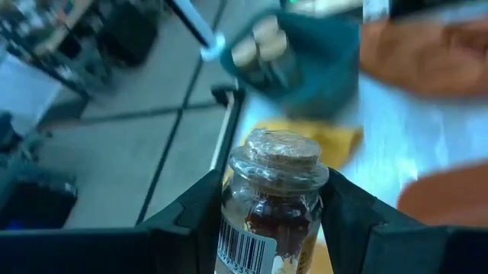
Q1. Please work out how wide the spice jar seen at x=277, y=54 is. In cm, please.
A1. 7.4

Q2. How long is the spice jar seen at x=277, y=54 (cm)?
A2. 11.6

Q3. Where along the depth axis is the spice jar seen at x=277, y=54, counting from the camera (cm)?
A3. 48.8

